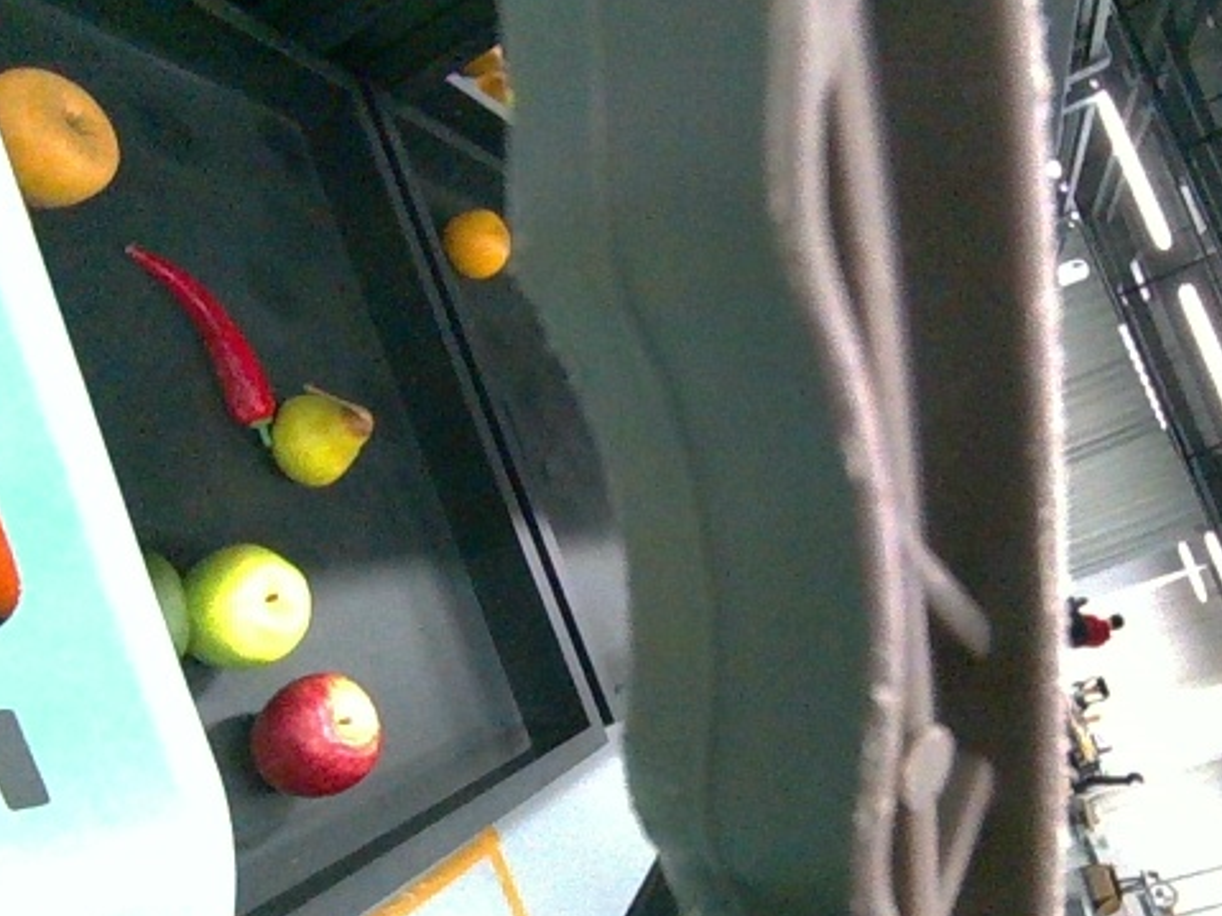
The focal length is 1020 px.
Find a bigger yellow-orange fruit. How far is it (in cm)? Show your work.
Pixel: (59, 136)
Edge pixels: (35, 69), (80, 199)
Size in the image = √((80 - 35)² + (199 - 69)²) = 138 px
True size ≈ 8.1 cm
Depth = focal length × true size / size in the image = 1020 × 8.1 / 138 = 59.9 cm
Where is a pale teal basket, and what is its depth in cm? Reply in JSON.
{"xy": [65, 907], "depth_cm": 21.5}
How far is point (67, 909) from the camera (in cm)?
21.5
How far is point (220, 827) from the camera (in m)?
0.221
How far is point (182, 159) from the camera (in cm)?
81.2
